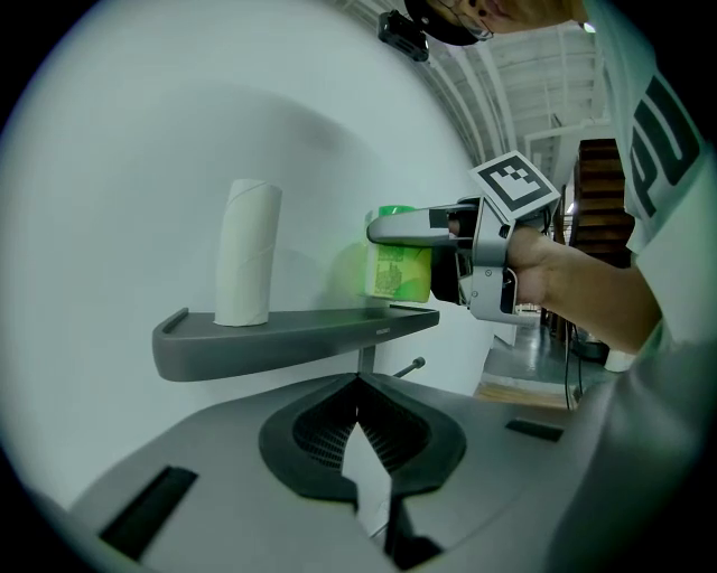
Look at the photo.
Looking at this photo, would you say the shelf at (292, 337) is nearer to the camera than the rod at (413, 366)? Yes
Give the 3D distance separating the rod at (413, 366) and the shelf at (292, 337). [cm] Estimated: 21.3 centimetres.
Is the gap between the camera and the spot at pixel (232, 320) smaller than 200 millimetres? Yes
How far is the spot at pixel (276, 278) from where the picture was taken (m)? 0.166 metres or so.
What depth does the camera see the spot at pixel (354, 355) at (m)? The spot at pixel (354, 355) sits about 0.241 metres away.
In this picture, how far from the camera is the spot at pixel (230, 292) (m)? Its depth is about 0.093 metres.
